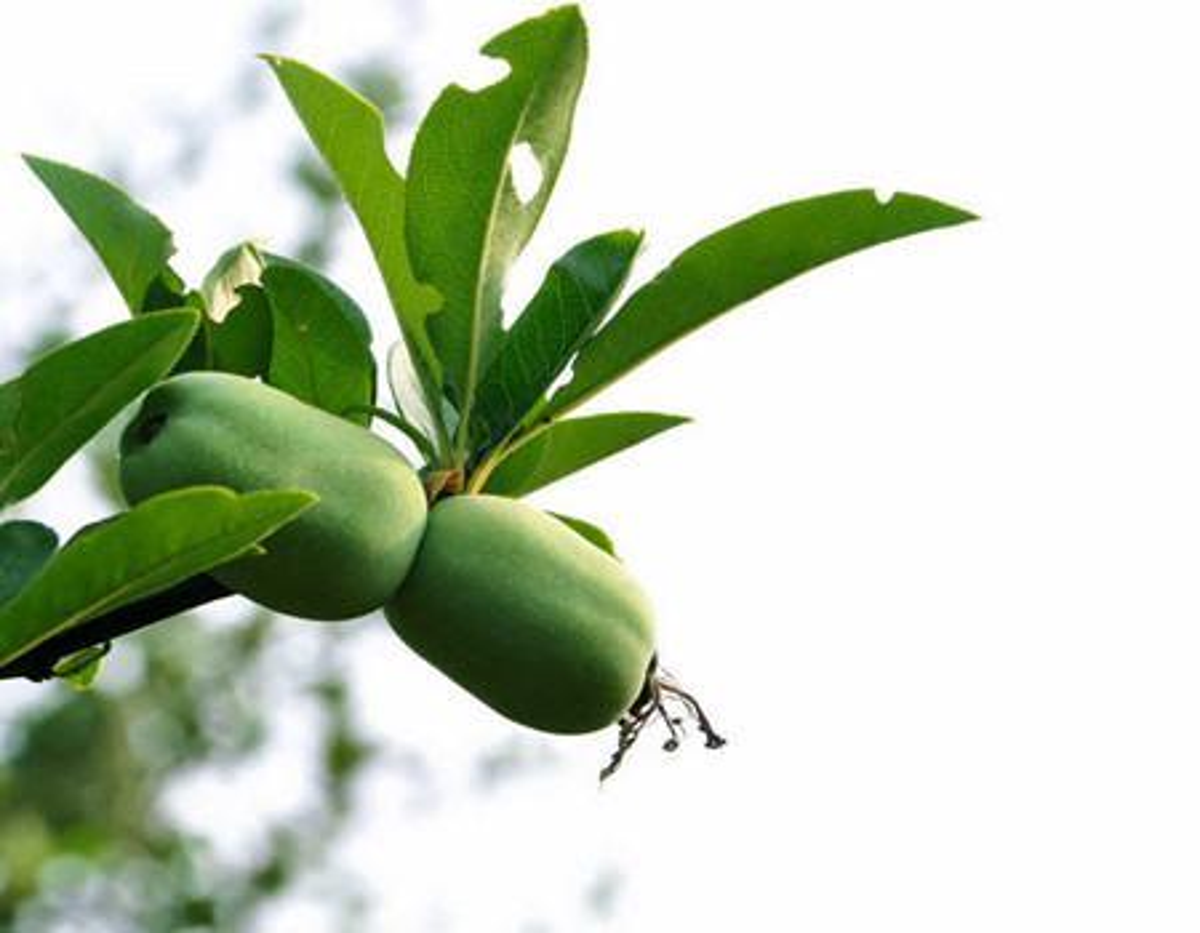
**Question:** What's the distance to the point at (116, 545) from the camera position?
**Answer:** ~52.3 cm

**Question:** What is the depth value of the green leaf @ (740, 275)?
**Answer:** ~59.9 cm

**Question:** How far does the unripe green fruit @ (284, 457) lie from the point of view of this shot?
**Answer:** ~55.5 cm

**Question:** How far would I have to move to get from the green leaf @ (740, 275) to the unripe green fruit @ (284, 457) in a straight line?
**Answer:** ~8.8 cm

